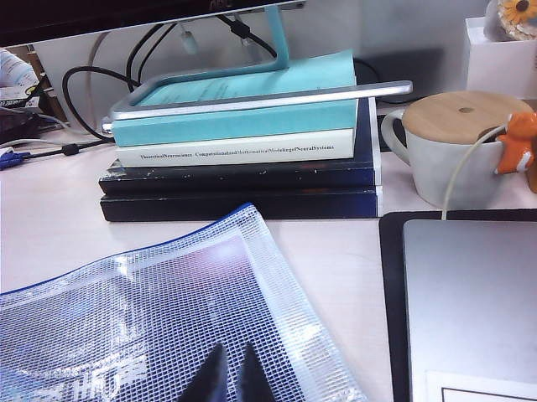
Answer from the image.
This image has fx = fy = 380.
gripper tip distance to the monitor stand at <251, 103> (centimeters)	31.4
end effector lateral offset to the thin blue strip at <159, 244> (centimeters; positive means left)	10.7
the grey laptop at <471, 310> from gripper fingertips (centimeters)	18.6
the lidded mug at <457, 150> lateral offset from the jaws (centimeters; use signs: + is left)	-15.1
forward reach from the fingertips to the thin blue strip at <159, 244> (centimeters)	23.1
the lidded mug at <457, 150> distance from viewpoint (centimeters)	30.5
